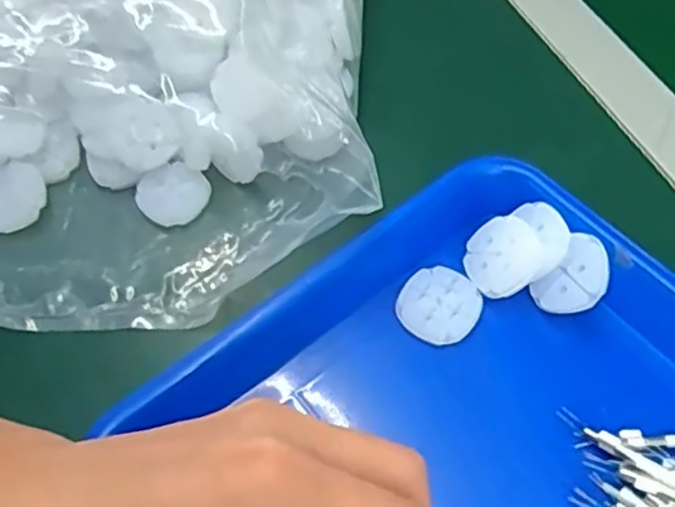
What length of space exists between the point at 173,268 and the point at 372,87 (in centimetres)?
15.4

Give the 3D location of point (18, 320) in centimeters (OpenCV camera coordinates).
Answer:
(-15.4, 3.3, 34.7)

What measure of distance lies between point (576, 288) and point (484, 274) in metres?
0.040

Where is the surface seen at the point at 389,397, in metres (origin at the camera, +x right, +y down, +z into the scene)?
(0.023, 0.063, 0.313)

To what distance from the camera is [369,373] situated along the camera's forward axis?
318 mm

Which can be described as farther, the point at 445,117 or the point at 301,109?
the point at 445,117

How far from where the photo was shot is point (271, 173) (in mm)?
377

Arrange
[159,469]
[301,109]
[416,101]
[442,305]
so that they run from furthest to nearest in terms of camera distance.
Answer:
[416,101]
[301,109]
[442,305]
[159,469]

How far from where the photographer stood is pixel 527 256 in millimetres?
320

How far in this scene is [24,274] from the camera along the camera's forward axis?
0.361 m

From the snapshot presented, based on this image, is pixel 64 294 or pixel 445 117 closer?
pixel 64 294

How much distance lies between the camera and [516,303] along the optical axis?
1.056ft

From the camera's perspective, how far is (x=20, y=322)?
1.140 ft

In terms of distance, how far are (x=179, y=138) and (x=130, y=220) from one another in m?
0.051

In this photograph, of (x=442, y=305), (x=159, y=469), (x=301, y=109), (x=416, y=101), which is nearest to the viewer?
(x=159, y=469)

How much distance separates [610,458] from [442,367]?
7.6 centimetres

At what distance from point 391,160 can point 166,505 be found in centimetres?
26.0

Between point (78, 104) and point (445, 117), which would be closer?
point (78, 104)

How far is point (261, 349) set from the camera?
315 mm

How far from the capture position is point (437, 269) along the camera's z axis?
1.087 ft

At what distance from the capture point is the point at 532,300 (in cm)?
32.2

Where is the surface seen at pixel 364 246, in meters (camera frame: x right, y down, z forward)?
(0.012, -0.003, 0.323)

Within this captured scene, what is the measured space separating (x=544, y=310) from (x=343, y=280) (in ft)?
0.299
